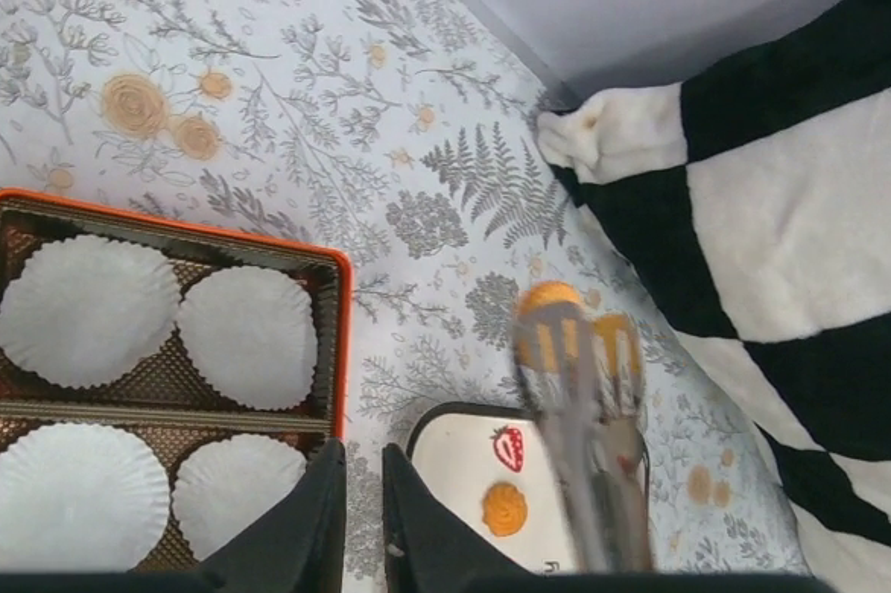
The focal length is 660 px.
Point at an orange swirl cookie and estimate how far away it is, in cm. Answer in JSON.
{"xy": [504, 504], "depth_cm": 52.2}
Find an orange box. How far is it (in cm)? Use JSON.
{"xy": [160, 402], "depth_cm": 38.5}
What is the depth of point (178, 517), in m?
0.389
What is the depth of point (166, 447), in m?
0.390
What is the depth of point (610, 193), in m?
0.546
